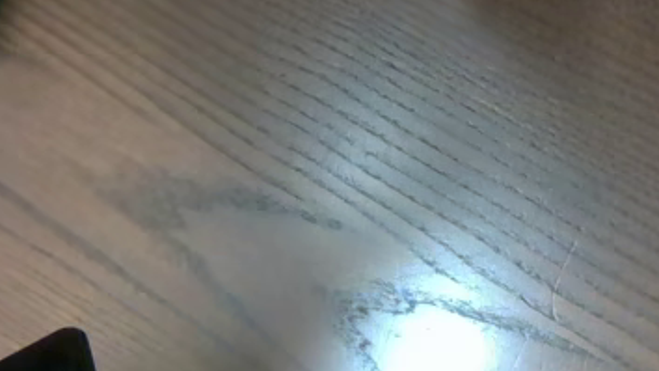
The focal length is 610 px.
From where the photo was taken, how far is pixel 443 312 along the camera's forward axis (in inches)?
9.26

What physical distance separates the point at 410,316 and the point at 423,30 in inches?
4.38

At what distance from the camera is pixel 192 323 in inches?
11.05

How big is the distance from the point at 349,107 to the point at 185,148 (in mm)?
73

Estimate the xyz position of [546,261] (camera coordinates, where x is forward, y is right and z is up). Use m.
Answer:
(0.214, 0.078, -0.028)

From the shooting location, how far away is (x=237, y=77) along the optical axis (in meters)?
0.231

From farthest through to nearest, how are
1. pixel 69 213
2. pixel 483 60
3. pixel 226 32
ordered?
1. pixel 69 213
2. pixel 226 32
3. pixel 483 60

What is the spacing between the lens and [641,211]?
0.197 metres

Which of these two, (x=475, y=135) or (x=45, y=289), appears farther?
(x=45, y=289)

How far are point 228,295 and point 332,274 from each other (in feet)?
0.167

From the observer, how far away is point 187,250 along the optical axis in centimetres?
26.7

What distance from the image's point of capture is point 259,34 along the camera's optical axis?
0.728 ft

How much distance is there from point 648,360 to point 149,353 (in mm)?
217

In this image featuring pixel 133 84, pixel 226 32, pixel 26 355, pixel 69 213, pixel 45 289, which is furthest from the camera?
pixel 45 289

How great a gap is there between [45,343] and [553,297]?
0.177 metres

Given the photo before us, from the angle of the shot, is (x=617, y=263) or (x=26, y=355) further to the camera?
(x=617, y=263)

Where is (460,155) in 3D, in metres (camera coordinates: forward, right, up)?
(0.212, 0.047, 0.011)

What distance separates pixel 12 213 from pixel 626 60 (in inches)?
10.68

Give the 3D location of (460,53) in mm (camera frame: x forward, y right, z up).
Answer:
(199, 44, 45)

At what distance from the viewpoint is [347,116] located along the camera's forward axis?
0.726ft

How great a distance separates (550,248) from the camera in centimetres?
21.2

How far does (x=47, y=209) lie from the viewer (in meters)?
0.286
